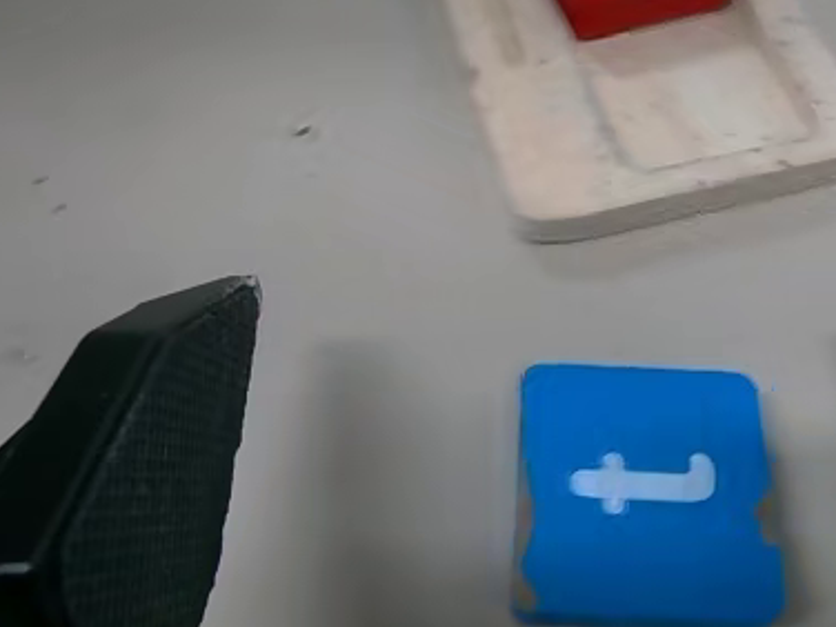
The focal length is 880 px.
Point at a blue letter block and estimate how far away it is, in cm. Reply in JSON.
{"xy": [643, 459], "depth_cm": 10.4}
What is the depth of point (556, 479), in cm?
10.3
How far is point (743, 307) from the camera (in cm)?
12.4
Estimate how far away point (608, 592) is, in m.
0.097
